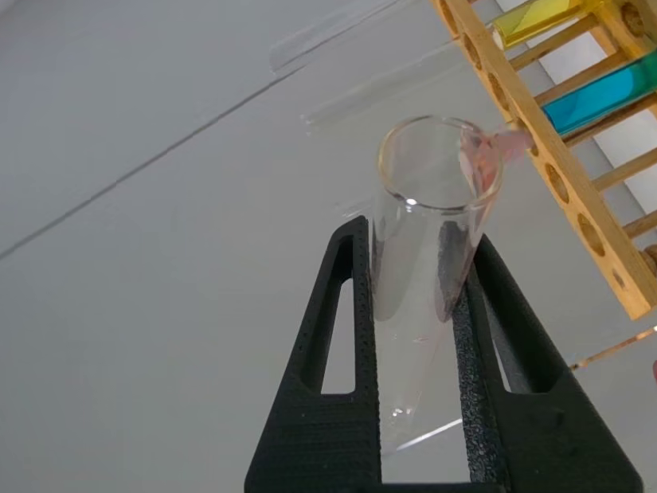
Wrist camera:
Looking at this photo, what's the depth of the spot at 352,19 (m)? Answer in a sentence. I'd estimate 0.558 m.
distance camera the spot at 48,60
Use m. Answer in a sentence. I'd say 0.721 m.
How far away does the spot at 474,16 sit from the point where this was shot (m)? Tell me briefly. Approximately 0.262 m.
